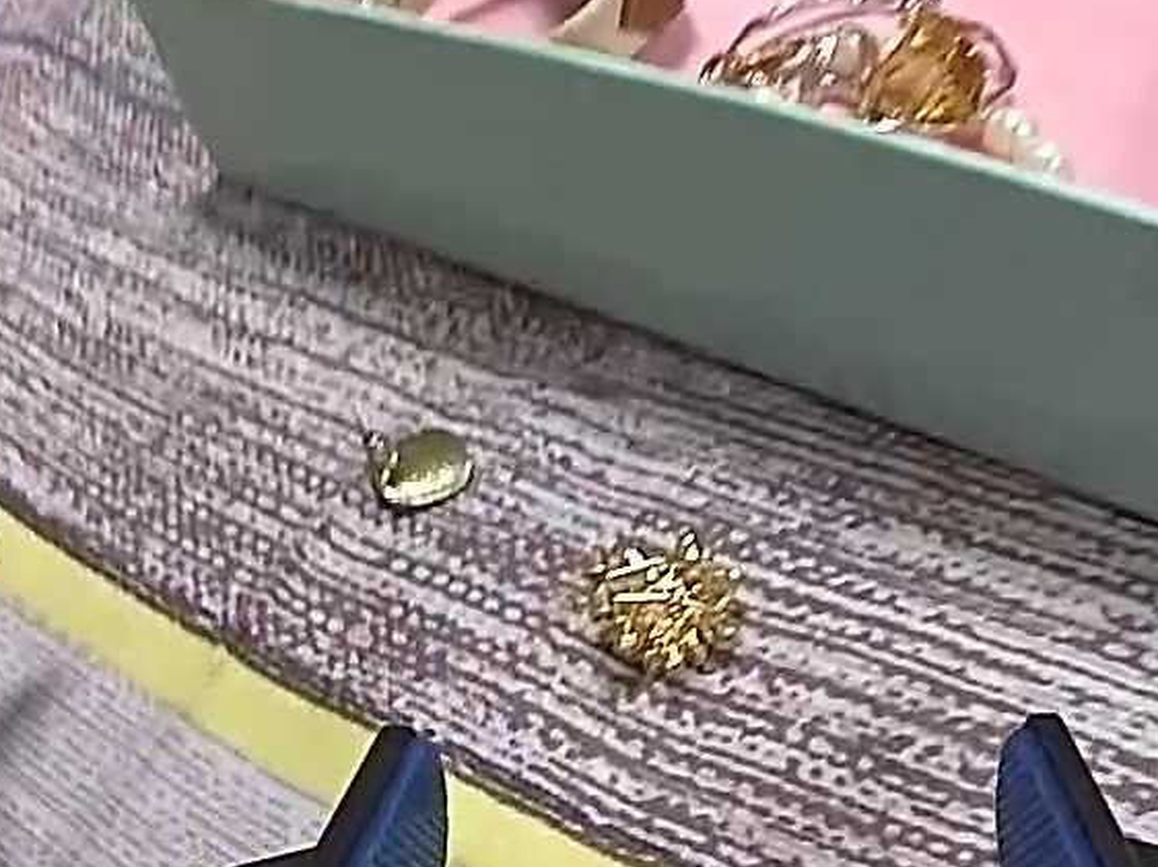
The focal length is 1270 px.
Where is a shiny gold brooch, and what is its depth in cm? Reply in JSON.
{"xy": [660, 604], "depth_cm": 15.1}
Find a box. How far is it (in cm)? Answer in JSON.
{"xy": [773, 250], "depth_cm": 15.2}
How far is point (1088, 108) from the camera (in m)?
0.204
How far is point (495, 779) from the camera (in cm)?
14.0
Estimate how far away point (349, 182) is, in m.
0.194
